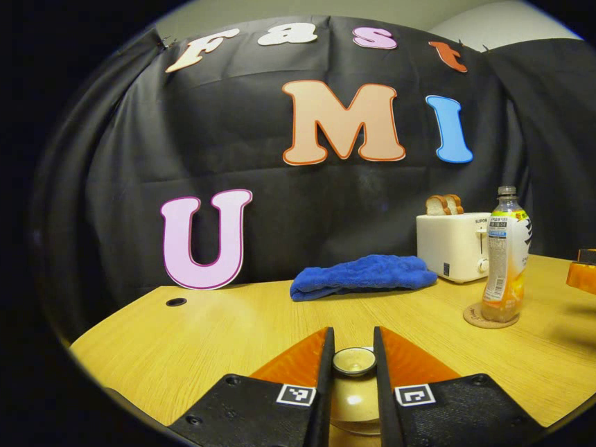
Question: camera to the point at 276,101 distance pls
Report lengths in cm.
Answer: 59.0 centimetres

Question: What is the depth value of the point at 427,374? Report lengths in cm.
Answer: 6.5 centimetres

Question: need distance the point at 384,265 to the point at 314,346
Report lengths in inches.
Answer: 14.8 inches

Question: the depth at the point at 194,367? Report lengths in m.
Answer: 0.204 metres

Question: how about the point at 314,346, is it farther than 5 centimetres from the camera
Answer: yep

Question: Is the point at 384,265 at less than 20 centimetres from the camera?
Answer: nope

